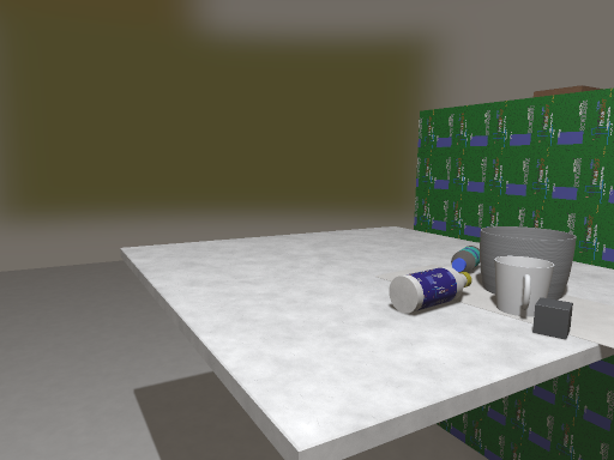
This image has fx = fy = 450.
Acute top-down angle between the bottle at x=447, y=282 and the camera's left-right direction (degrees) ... 37
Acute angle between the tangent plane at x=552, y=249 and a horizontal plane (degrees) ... 89
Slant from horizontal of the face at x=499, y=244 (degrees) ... 89
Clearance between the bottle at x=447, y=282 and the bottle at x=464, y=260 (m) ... 0.14
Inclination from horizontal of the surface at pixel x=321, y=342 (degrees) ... 0
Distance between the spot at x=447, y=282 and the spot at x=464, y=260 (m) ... 0.26
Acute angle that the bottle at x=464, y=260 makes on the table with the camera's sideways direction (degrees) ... 57
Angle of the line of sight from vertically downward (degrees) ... 81
